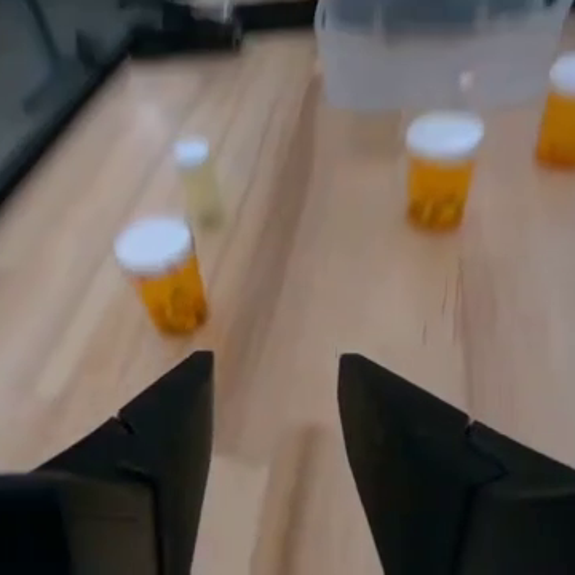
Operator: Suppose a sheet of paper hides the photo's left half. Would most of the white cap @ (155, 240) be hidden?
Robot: yes
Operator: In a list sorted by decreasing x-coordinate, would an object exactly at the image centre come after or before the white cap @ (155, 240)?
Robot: before
